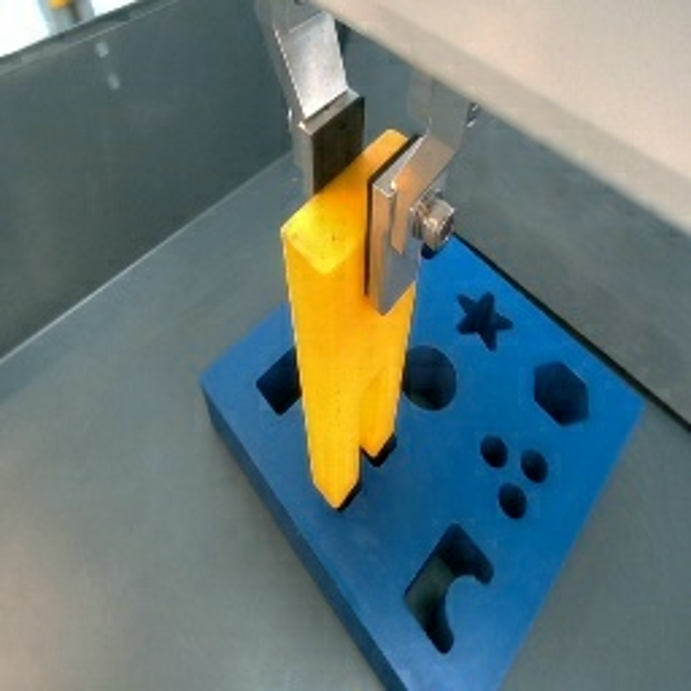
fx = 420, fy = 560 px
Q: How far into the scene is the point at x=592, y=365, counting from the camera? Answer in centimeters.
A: 31.7
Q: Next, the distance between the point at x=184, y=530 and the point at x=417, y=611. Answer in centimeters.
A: 16.5
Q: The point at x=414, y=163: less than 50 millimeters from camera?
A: No
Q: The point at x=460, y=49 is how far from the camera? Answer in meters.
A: 0.072
